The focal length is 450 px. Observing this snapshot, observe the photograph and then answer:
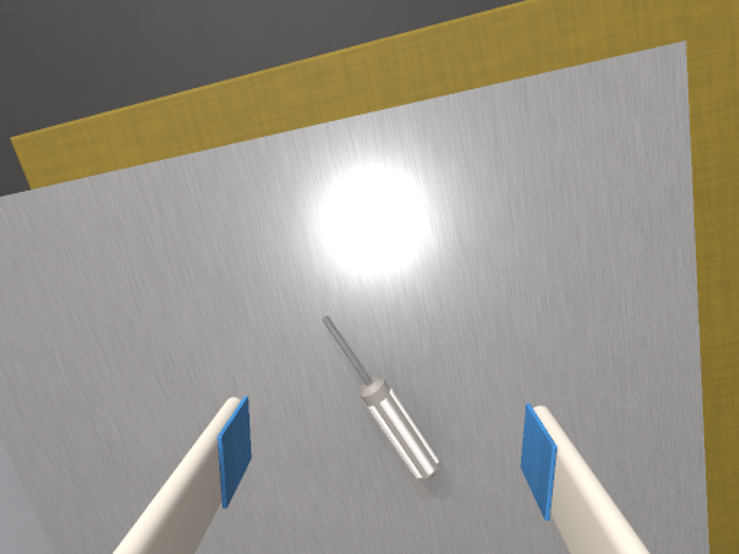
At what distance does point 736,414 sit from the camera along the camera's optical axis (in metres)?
0.269

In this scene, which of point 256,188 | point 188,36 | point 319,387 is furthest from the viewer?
point 188,36

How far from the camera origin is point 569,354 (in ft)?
0.853

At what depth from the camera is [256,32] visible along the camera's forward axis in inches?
38.11

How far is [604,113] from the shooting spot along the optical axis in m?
0.229

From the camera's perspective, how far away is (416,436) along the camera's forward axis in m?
0.258

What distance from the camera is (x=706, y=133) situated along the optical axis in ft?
0.759

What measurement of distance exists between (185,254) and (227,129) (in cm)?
7.2

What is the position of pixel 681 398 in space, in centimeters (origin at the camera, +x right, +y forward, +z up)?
(18.7, 26.6, -7.3)

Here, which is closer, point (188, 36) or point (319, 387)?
point (319, 387)

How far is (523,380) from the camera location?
0.264 meters

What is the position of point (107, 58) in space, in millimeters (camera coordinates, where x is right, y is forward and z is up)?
(-577, 982, 482)

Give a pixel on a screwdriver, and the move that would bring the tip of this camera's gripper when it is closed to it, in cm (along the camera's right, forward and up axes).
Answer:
(391, 416), offset (0.8, 12.2, -3.4)

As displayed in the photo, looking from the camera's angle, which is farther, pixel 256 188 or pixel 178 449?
pixel 178 449

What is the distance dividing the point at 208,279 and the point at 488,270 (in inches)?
6.18

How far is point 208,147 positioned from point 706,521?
1.244ft

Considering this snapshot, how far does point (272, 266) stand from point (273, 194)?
0.040 meters

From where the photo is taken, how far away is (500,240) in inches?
9.63
